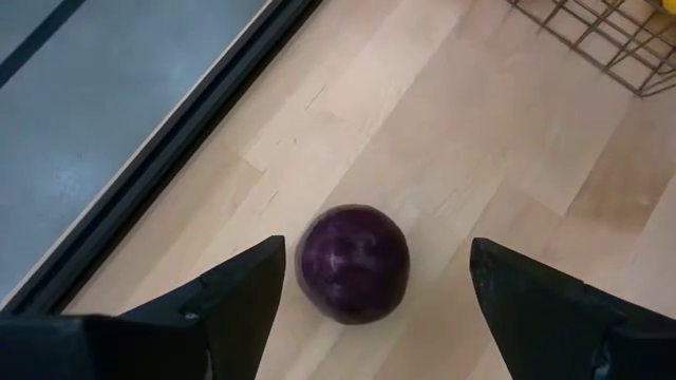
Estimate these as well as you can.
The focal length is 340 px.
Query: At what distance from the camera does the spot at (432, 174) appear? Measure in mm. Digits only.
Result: 242
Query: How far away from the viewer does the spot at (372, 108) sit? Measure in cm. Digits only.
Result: 25.3
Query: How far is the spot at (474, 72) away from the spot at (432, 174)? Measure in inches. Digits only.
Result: 3.5
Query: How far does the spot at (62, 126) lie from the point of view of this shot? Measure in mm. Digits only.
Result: 1014
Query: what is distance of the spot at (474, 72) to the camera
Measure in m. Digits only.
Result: 0.259
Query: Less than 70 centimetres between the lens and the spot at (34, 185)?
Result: no
